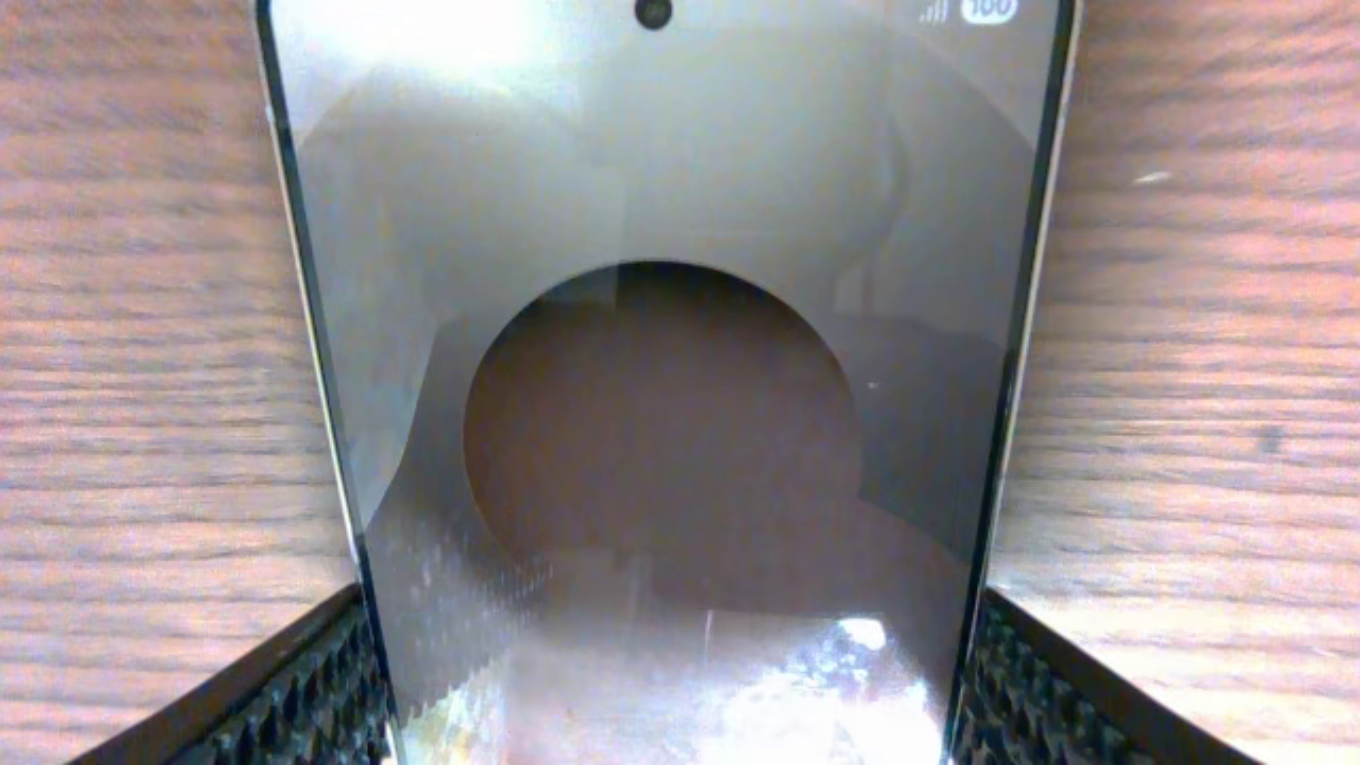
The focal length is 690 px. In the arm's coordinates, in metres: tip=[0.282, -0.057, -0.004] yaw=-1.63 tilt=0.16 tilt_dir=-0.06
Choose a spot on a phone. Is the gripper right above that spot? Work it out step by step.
Phone: at (668, 213)
Where the gripper would land: (678, 628)
Error right in the picture ≈ -0.001 m
Error up in the picture ≈ 0.056 m
Picture right, in the arm's axes = (cos(yaw), sin(yaw)) = (cos(-1.63), sin(-1.63)) = (-0.059, -0.998)
Picture up, in the arm's axes = (-sin(yaw), cos(yaw)) = (0.998, -0.059)
Move = error right · picture right + error up · picture up = -0.001 · (-0.059, -0.998) + 0.056 · (0.998, -0.059) = (0.056, -0.002) m
Target = tip + move = (0.282, -0.057) + (0.056, -0.002) = (0.338, -0.059) m
Length of the move = √(0.056² + (-0.002)²) = 0.056 m
Lined up (within 0.02 m)? 0.056 ≥ 0.02, so no
